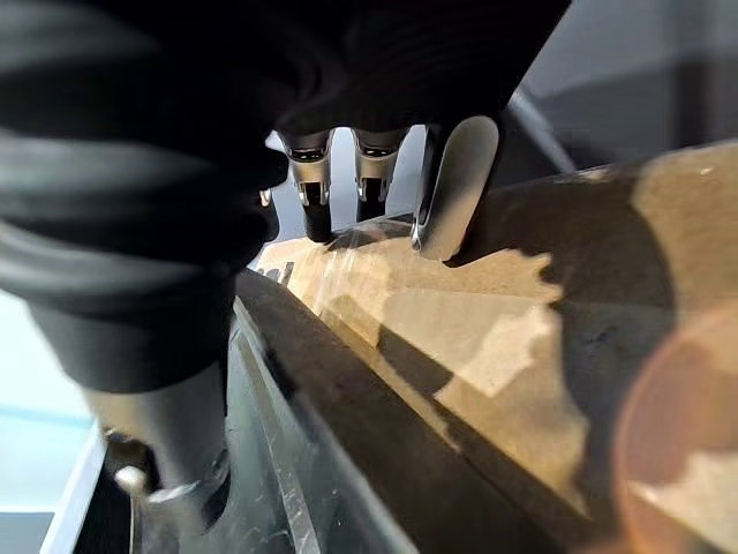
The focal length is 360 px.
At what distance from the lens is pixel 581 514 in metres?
0.070

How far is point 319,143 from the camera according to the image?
0.389ft

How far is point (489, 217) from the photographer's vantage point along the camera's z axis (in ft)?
0.367

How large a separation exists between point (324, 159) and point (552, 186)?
7.5 centimetres

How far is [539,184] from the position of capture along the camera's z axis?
10.0 centimetres

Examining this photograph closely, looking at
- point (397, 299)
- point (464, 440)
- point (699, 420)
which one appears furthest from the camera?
point (397, 299)

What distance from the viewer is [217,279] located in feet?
0.183

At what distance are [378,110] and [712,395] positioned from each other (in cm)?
8.0

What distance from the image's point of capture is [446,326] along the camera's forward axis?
0.115 meters

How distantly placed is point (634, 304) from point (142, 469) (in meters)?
0.100

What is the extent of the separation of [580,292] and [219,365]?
8.0 centimetres

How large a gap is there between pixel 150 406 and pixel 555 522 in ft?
0.263

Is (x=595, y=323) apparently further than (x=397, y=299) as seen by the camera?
No

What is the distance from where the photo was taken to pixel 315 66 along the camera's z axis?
0.053 m

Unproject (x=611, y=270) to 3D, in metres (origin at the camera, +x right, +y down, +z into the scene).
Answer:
(0.056, -0.005, 0.079)

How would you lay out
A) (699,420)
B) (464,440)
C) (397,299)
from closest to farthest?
(699,420), (464,440), (397,299)

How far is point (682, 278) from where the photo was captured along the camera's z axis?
0.068 m

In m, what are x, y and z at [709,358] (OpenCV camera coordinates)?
(0.062, 0.011, 0.062)

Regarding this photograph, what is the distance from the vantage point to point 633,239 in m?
0.077

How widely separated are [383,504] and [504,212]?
0.085m

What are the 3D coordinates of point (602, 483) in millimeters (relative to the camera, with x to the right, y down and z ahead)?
(47, 36, 69)

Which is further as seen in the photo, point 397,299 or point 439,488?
point 397,299

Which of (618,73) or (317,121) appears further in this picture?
(618,73)
